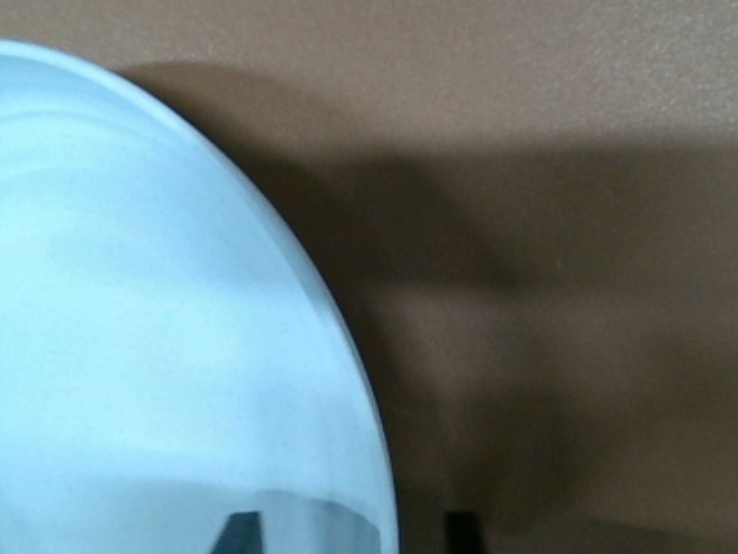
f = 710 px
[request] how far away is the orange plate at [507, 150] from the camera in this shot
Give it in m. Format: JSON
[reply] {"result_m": null}
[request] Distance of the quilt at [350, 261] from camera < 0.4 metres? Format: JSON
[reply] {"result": null}
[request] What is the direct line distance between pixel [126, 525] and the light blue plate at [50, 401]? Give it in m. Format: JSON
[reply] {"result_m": 0.041}
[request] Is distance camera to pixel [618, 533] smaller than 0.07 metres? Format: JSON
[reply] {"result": false}
